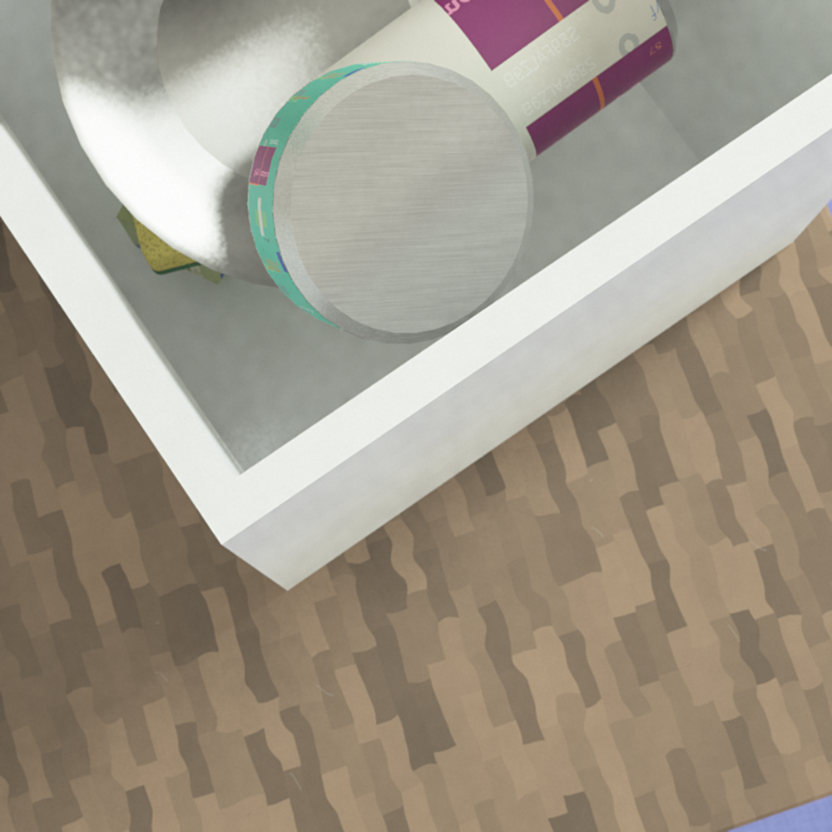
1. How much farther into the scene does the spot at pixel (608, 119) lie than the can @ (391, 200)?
The spot at pixel (608, 119) sits 0.197 metres further back.
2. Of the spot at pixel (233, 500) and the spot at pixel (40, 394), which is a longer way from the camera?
the spot at pixel (40, 394)
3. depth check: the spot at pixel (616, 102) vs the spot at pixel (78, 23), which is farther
Looks like the spot at pixel (616, 102).
